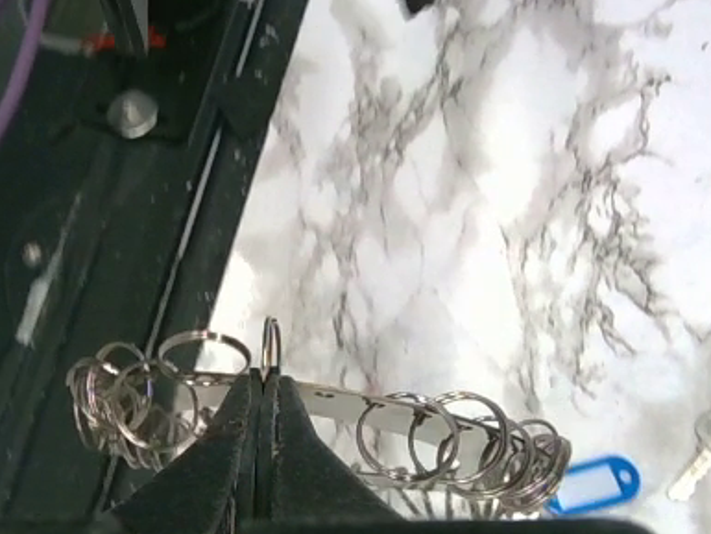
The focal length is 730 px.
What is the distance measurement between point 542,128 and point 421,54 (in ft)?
0.278

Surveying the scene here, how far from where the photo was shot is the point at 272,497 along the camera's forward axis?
8.6 centimetres

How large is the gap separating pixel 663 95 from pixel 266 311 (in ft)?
0.857

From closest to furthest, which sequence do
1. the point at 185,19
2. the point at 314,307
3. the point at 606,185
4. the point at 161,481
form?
1. the point at 161,481
2. the point at 314,307
3. the point at 606,185
4. the point at 185,19

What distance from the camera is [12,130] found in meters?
0.423

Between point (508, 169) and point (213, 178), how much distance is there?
0.550ft

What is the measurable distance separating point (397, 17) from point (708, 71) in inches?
7.26

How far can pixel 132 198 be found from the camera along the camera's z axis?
409 millimetres

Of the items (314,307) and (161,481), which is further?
(314,307)

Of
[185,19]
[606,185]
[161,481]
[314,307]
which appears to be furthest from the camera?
[185,19]

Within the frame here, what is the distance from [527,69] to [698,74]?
0.099 meters

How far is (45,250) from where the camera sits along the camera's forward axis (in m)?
0.394

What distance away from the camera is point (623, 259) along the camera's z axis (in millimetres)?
398

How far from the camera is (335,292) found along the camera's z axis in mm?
390

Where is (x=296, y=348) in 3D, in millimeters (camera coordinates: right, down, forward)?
(-31, 43, 378)

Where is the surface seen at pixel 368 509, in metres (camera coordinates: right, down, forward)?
(0.001, 0.028, 0.082)

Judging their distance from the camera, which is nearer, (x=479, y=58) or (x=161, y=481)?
(x=161, y=481)

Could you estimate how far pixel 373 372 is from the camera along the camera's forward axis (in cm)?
37.4

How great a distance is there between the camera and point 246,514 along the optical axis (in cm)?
8.7

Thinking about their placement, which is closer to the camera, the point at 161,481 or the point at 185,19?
the point at 161,481

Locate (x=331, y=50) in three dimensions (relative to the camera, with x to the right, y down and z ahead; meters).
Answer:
(-0.015, -0.131, 0.447)

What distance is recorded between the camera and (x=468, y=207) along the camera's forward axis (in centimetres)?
40.9

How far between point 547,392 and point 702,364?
0.080 meters
